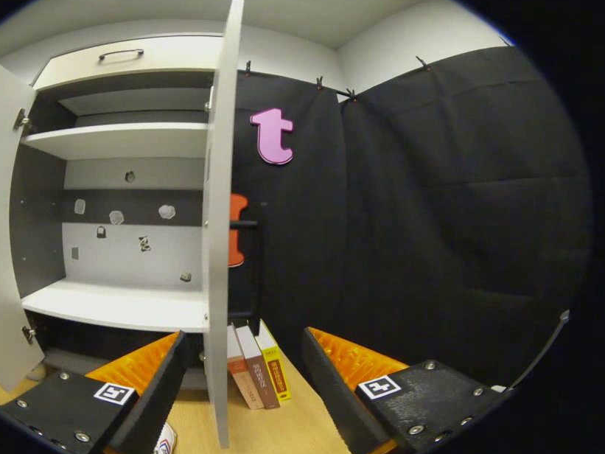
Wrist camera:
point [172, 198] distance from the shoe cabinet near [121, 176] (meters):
0.195
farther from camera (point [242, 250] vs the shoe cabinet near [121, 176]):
point [242, 250]
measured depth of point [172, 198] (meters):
0.650
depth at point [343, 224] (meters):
1.055
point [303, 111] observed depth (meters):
0.966
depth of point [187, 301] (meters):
0.534
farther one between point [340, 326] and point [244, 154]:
point [340, 326]
